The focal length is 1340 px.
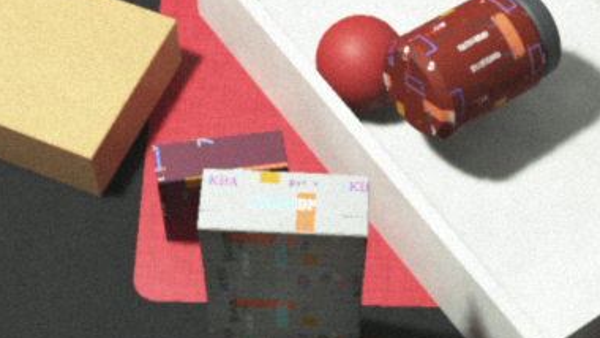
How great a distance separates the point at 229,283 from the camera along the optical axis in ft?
2.48

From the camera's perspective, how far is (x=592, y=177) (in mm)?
924

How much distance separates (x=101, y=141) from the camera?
0.89 metres

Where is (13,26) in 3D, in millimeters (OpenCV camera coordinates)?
(-197, -98, 936)

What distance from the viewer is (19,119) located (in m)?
0.89

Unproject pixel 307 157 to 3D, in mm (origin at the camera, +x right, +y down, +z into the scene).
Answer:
(5, -8, 936)

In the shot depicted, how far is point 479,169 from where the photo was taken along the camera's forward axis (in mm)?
927

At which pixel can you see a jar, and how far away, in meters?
(471, 60), 0.853 meters

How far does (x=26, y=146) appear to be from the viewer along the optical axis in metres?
0.90

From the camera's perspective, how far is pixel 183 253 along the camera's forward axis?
89.4 centimetres

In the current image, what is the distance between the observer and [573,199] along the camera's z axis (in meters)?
0.91
